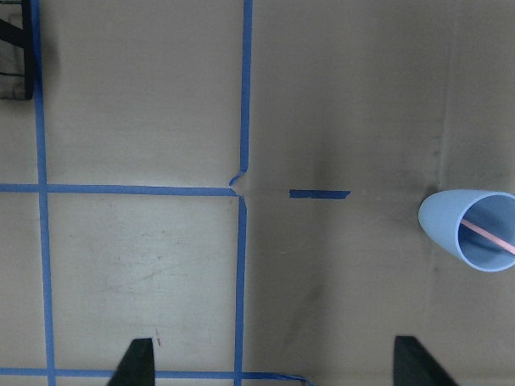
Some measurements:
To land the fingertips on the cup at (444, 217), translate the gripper 19 centimetres to the right, 1 centimetre up and 25 centimetres forward.
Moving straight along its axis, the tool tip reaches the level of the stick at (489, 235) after 25 centimetres.
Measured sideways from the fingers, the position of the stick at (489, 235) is 24 centimetres to the right.
